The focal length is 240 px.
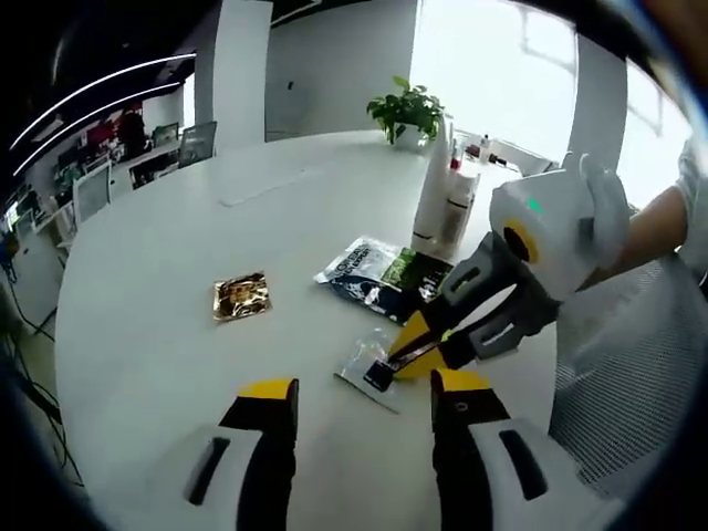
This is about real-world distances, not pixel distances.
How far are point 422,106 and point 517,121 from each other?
1.643 metres

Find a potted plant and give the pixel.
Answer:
(407, 110)

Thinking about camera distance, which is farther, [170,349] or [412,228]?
[412,228]

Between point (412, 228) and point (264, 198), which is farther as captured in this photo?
point (264, 198)

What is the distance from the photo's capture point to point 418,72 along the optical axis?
1821 mm

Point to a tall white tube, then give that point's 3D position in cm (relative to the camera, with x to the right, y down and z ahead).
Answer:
[434, 194], at (8.9, -8.4, 25.7)

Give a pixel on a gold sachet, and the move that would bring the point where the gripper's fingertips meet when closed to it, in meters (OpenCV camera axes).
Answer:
(241, 297), offset (-0.124, -0.016, 0.105)

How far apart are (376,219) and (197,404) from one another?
354 millimetres

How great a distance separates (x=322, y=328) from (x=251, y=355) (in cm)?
7.1

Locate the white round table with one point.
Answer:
(155, 243)

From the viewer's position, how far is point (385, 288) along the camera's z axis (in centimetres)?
25.5

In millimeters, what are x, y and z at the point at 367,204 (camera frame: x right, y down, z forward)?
(17, -115, 429)

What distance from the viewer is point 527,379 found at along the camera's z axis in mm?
166

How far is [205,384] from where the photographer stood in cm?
14.9

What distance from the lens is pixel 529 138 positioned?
1.597m

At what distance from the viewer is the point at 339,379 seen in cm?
17.2

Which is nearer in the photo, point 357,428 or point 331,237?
point 357,428

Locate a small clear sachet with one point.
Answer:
[371,371]

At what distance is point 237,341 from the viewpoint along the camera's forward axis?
18.9cm

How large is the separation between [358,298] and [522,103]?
2571mm

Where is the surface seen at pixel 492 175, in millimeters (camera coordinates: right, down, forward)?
(583, -392, 844)

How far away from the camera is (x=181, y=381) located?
144mm
